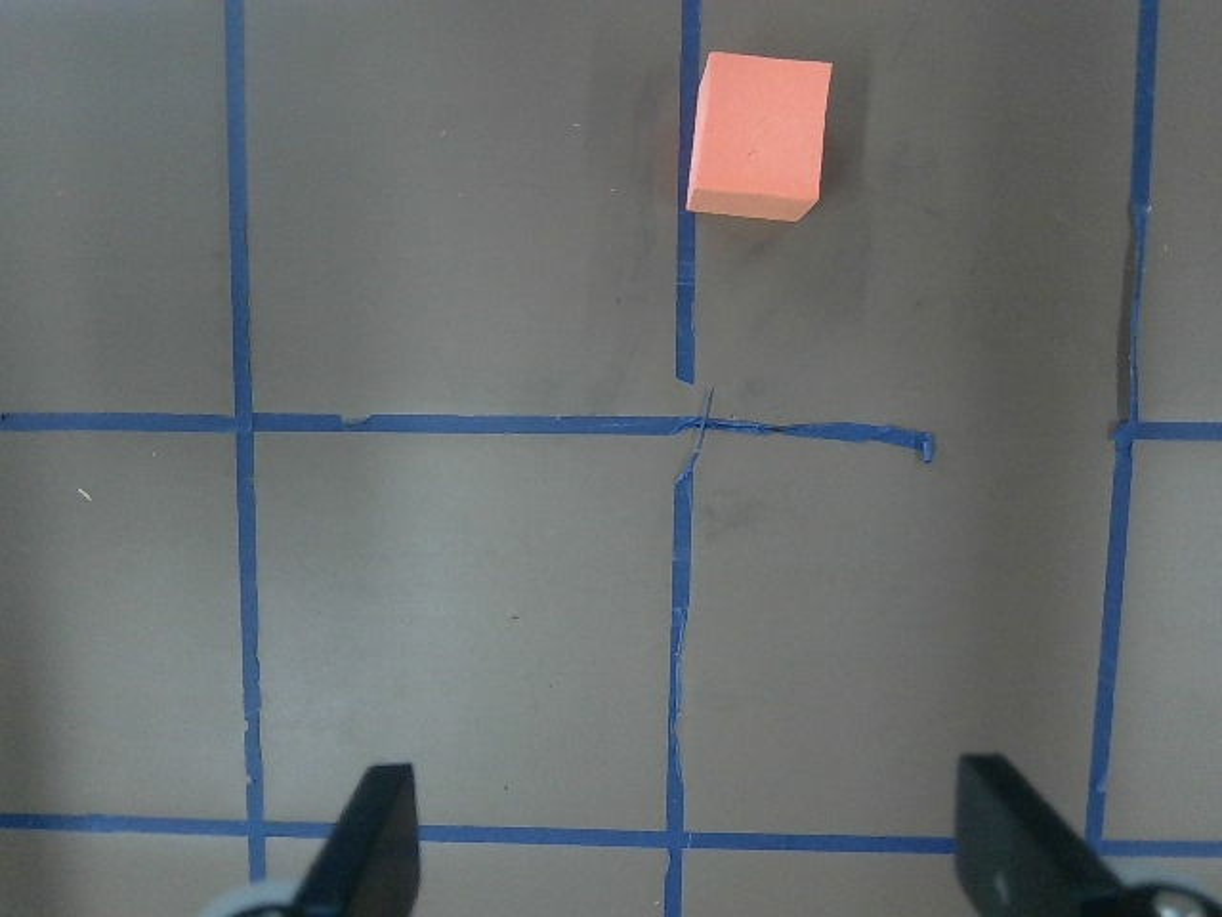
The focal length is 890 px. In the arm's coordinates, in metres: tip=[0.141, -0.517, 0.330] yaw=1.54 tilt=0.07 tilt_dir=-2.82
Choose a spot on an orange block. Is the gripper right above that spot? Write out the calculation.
Orange block: at (760, 106)
Spot straight below the gripper: (656, 541)
Offset right in the picture ~ 0.053 m
Offset up in the picture ~ 0.212 m
Picture right, in the arm's axes = (cos(yaw), sin(yaw)) = (cos(1.54), sin(1.54)) = (0.031, 1.000)
Picture up, in the arm's axes = (-sin(yaw), cos(yaw)) = (-1.000, 0.031)
Move = offset right * picture right + offset up * picture up = 0.053 * (0.031, 1.000) + 0.212 * (-1.000, 0.031) = (-0.210, 0.060) m
New position = tip + move = (0.141, -0.517) + (-0.210, 0.060) = (-0.069, -0.457) m
Length of the move = sqrt((-0.210)**2 + 0.060**2) = 0.218 m
Lined up (within 0.02 m)? 0.218 >= 0.02, so no
